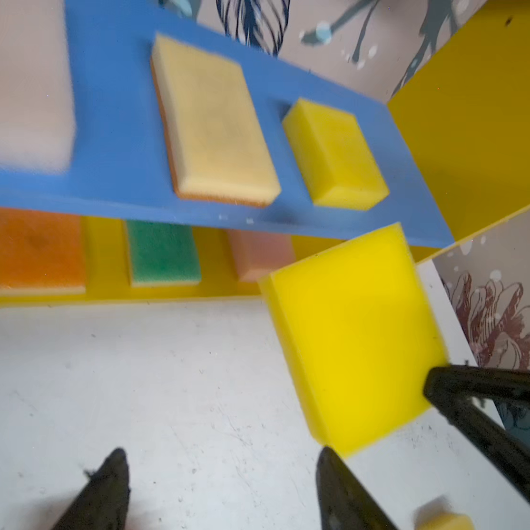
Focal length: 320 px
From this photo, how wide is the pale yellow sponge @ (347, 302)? 0.074 meters wide.
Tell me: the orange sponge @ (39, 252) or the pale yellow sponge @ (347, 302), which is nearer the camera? The pale yellow sponge is closer to the camera.
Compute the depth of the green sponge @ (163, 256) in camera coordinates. 0.310 meters from the camera.
